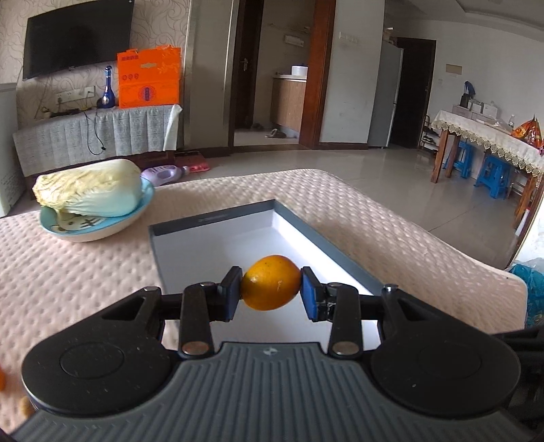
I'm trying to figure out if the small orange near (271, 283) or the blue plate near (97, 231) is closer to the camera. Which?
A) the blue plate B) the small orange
B
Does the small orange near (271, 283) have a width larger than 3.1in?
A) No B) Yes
A
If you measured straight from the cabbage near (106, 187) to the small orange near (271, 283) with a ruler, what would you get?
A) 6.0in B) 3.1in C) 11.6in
C
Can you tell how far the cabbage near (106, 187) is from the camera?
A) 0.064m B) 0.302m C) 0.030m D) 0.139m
B
